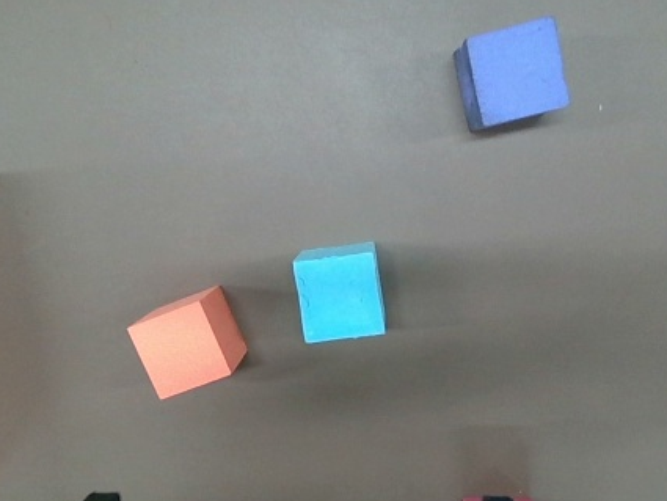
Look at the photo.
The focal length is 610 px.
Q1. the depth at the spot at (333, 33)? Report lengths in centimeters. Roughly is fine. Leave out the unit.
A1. 46

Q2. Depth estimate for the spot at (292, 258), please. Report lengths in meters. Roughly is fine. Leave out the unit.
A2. 0.49

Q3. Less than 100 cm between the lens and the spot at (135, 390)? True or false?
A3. true

